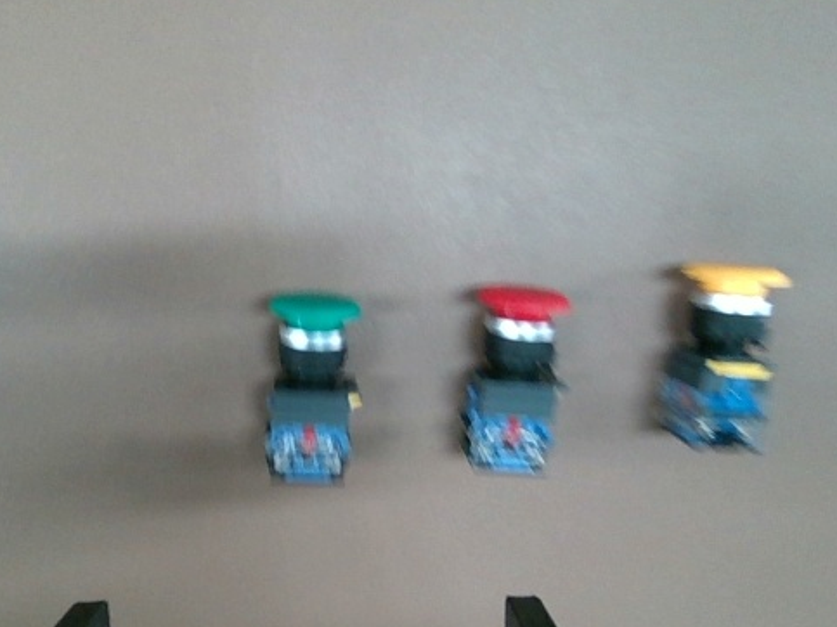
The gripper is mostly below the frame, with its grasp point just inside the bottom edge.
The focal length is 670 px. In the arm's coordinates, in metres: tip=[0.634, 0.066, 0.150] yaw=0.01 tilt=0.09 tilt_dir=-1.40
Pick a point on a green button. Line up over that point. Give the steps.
Green button: at (311, 387)
Going straight down, the gripper lands at: (319, 450)
Offset right in the picture ~ -0.003 m
Offset up in the picture ~ 0.026 m
Picture right, in the arm's axes = (cos(yaw), sin(yaw)) = (cos(0.01), sin(0.01)) = (1.000, 0.010)
Picture up, in the arm's axes = (-sin(yaw), cos(yaw)) = (-0.010, 1.000)
Move = offset right * picture right + offset up * picture up = -0.003 * (1.000, 0.010) + 0.026 * (-0.010, 1.000) = (-0.003, 0.026) m
Goal = tip + move = (0.634, 0.066) + (-0.003, 0.026) = (0.631, 0.092) m
Distance to move = sqrt((-0.003)**2 + 0.026**2) = 0.026 m
Lined up before the move (within 0.02 m)? 0.026 >= 0.02, so no
